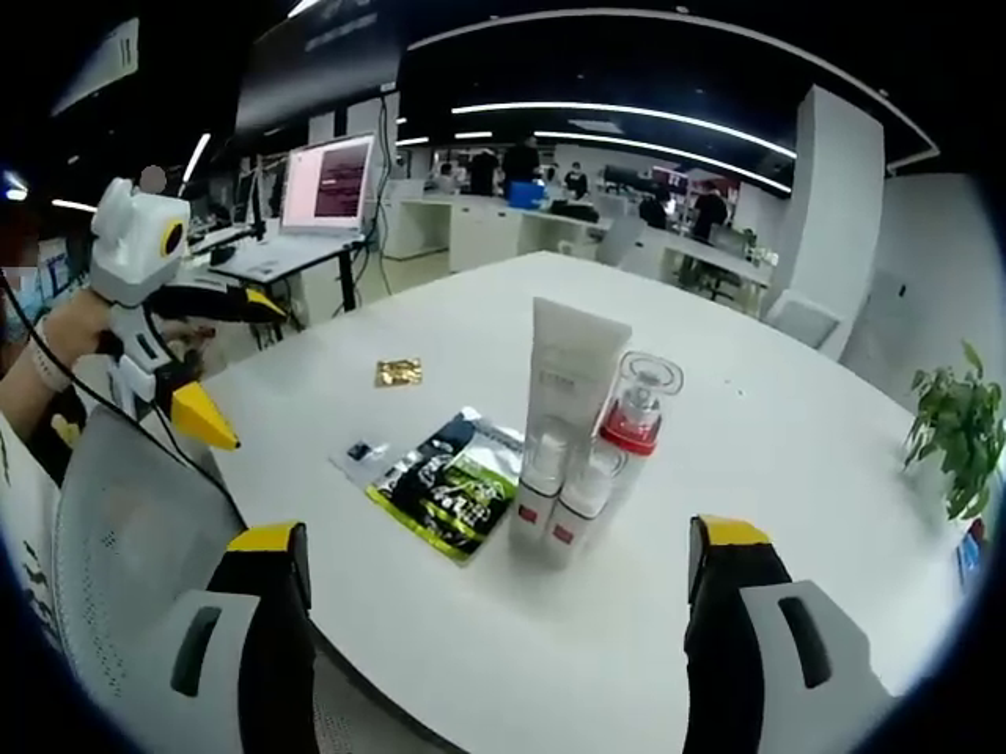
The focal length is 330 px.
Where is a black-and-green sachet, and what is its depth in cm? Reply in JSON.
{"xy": [440, 487], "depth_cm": 29.6}
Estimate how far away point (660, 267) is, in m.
2.082
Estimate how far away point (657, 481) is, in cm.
31.5
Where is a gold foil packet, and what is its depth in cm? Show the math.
Pixel: (395, 373)
Edges: (374, 373), (422, 373)
Size in pixels = 422 − 374 = 48 px
Physical size ≈ 6.9 cm
Distance = focal length × physical size / size in pixels = 330 × 6.9 / 48 = 47.4 cm
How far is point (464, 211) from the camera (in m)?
2.705
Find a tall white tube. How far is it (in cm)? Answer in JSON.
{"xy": [568, 384], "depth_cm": 20.2}
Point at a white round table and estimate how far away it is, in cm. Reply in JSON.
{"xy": [755, 456], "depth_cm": 34.3}
